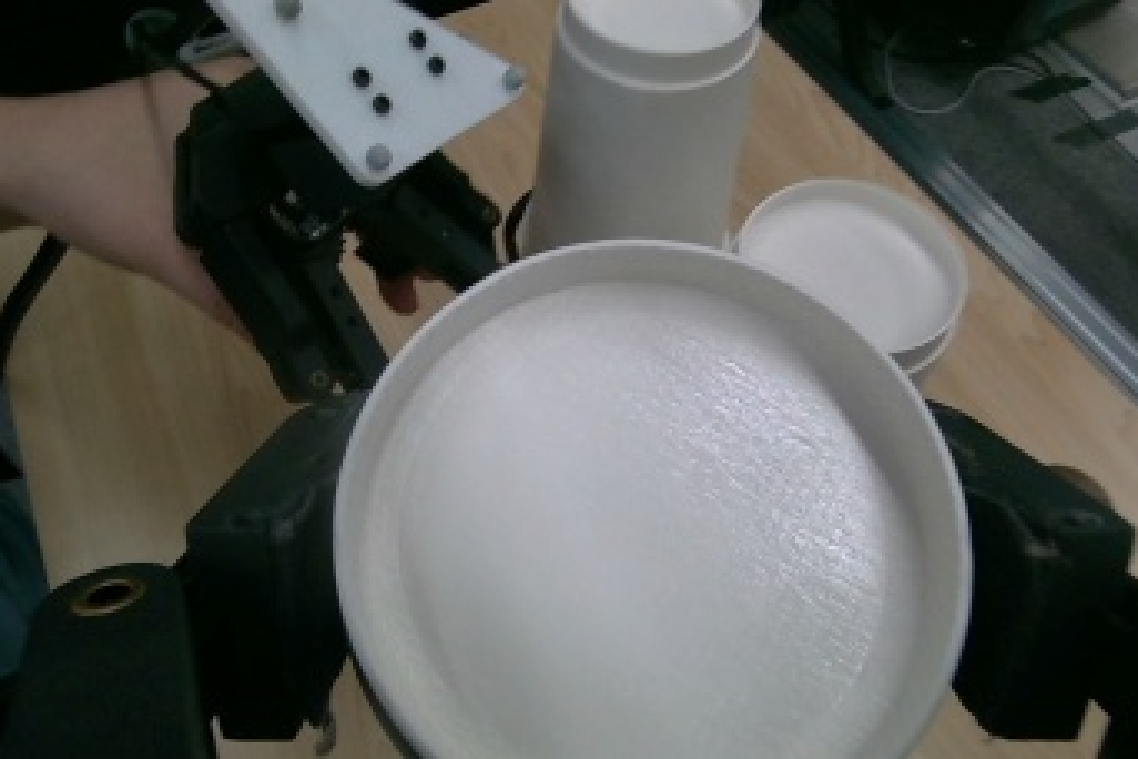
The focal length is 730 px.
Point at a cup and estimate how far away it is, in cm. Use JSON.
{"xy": [653, 58], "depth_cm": 20.6}
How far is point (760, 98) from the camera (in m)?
0.553
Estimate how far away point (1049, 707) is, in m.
0.072
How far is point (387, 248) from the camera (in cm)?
24.0
